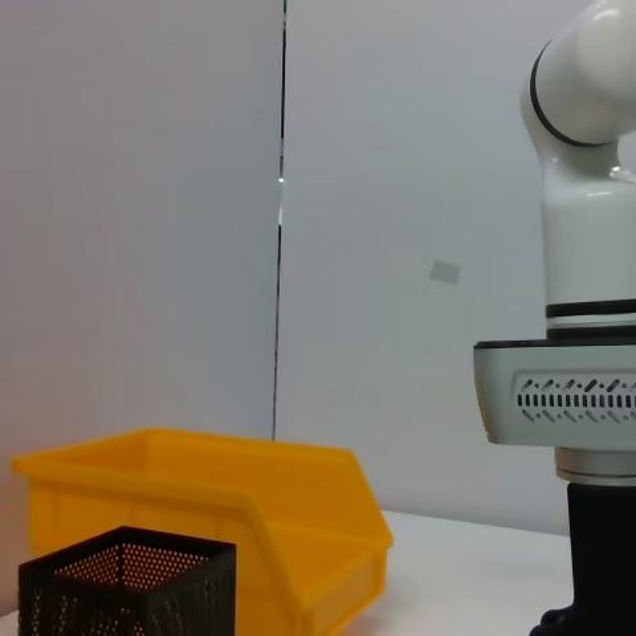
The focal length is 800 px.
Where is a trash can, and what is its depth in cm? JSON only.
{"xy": [221, 509], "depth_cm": 46.8}
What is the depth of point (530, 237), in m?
0.833
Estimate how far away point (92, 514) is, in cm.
51.1
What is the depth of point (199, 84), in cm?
78.2
